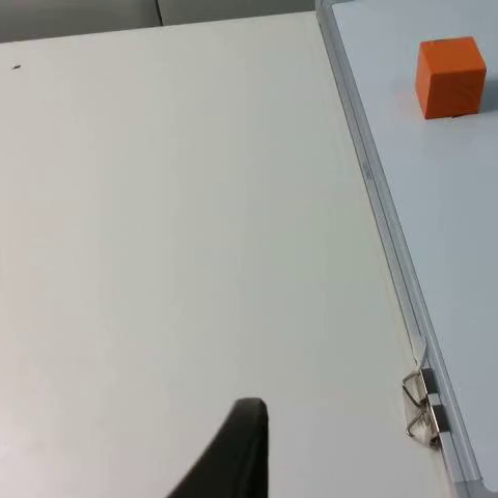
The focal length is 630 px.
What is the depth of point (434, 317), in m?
0.459
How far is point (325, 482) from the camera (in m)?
0.393
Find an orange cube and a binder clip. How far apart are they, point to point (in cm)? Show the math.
Orange cube: pixel (450, 77), depth ≈ 55.6 cm
Binder clip: pixel (422, 407), depth ≈ 41.8 cm
Gap in the image plane ≈ 26.0 cm
Depth gap = 55.6 − 41.8 = 13.8 cm
Total distance = √(gap in the image plane² + depth gap²) = √(26.0² + 13.8²) = 29.4 cm
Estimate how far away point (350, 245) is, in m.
0.513
